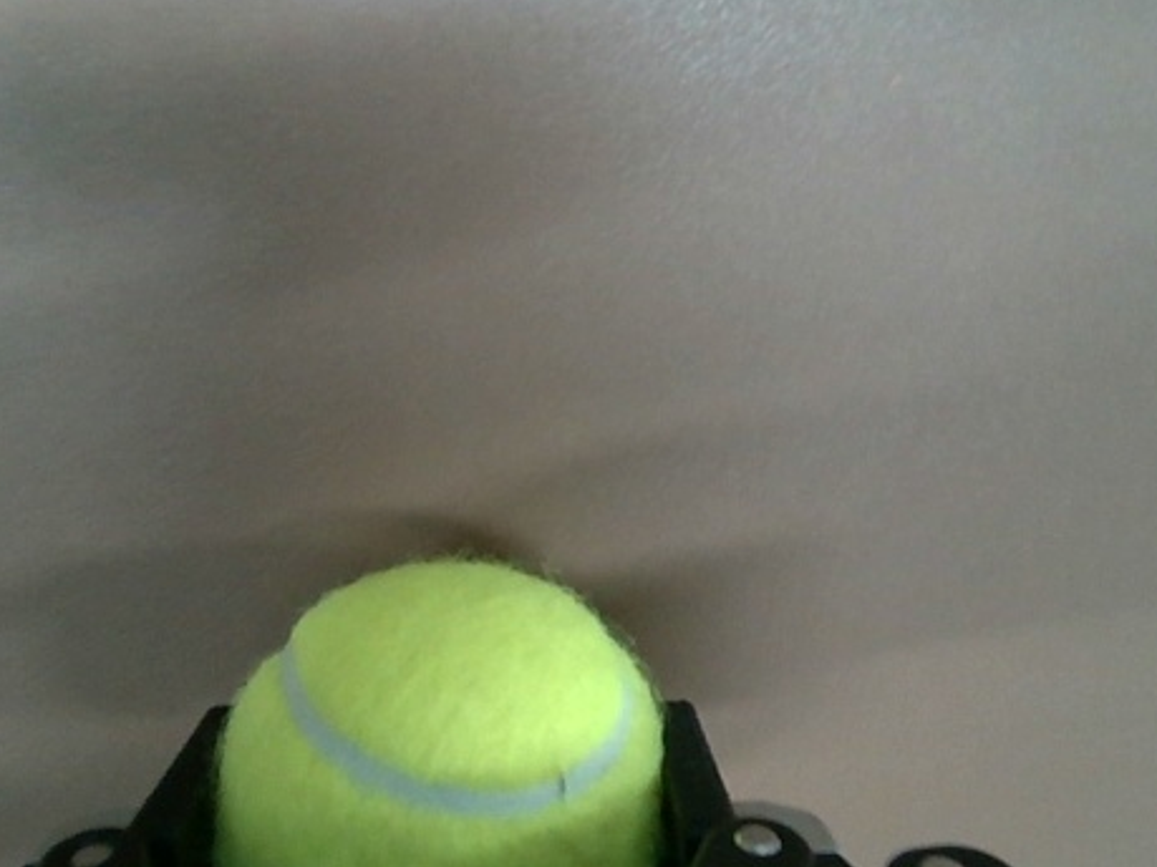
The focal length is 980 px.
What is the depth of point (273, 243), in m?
0.149
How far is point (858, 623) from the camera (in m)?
0.178
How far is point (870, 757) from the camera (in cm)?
18.8
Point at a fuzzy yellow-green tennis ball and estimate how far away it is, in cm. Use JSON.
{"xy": [439, 764], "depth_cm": 11.0}
